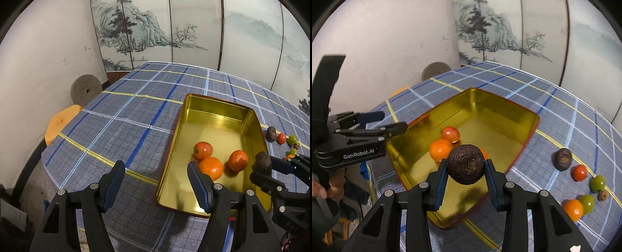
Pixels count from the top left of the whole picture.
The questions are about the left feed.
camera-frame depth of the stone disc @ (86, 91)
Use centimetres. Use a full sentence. The photo places the stone disc @ (86, 91) at a depth of 128.8 centimeters.
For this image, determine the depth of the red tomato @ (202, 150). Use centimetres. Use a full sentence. Looking through the camera, the red tomato @ (202, 150) is about 18.1 centimeters away.
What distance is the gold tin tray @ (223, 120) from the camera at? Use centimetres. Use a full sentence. The scene depth at the gold tin tray @ (223, 120) is 25.7 centimeters.
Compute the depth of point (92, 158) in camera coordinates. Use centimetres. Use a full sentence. The scene depth at point (92, 158) is 21.7 centimeters.
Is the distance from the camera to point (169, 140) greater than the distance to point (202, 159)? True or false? True.
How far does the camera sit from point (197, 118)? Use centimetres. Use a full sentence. The z-distance from the camera to point (197, 118) is 26.7 centimeters.
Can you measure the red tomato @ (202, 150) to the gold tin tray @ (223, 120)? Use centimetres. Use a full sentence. The distance separating the red tomato @ (202, 150) and the gold tin tray @ (223, 120) is roughly 13.1 centimeters.
